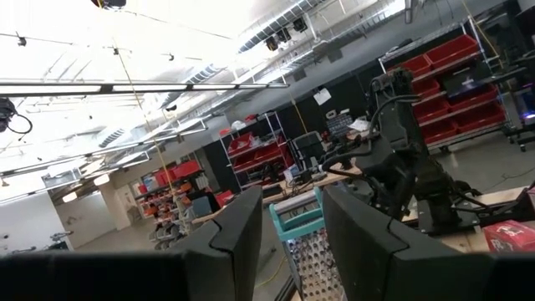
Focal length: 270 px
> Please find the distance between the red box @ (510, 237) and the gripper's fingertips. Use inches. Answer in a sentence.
Right now, the red box @ (510, 237) is 16 in from the gripper tips.
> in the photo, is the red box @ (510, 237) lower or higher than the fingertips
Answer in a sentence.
The red box @ (510, 237) is lower in the photo.
